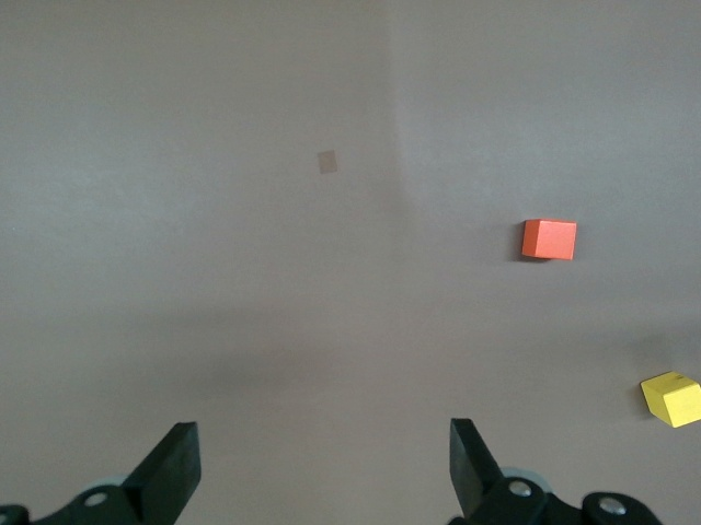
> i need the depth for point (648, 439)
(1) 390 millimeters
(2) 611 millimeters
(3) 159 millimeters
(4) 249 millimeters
2
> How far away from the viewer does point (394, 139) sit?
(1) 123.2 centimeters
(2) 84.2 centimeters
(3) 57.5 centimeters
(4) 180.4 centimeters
3
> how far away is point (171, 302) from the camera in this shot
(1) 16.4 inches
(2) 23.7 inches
2
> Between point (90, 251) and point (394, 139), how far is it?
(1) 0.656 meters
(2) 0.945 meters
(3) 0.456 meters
3
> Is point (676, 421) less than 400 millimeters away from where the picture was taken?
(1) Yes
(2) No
2
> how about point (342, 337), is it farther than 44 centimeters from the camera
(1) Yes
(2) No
1
